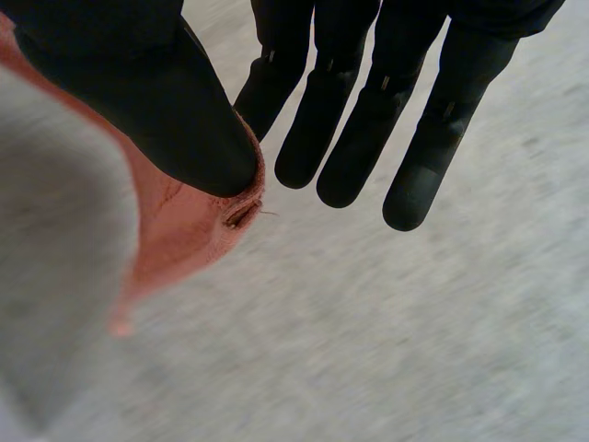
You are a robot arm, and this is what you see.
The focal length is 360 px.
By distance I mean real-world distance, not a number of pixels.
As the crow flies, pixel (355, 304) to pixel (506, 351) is 0.236 metres.
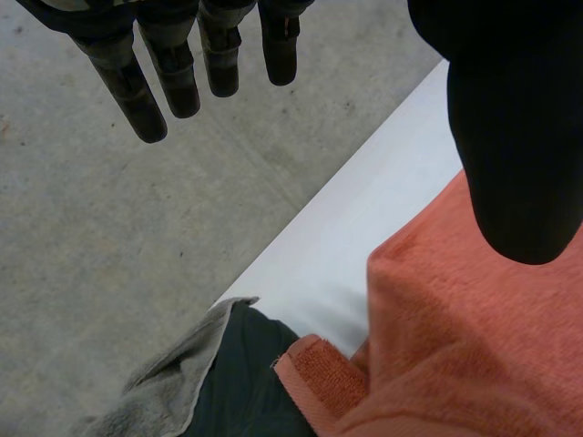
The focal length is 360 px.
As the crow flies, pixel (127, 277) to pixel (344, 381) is 0.466 metres.
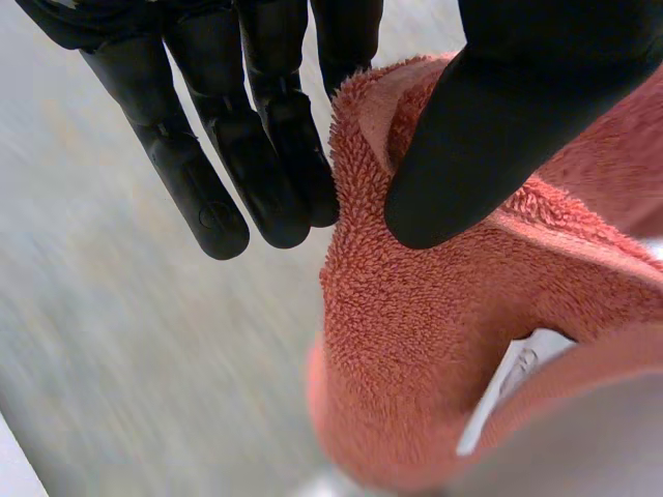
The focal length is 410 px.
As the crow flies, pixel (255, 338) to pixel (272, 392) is 0.079 metres.
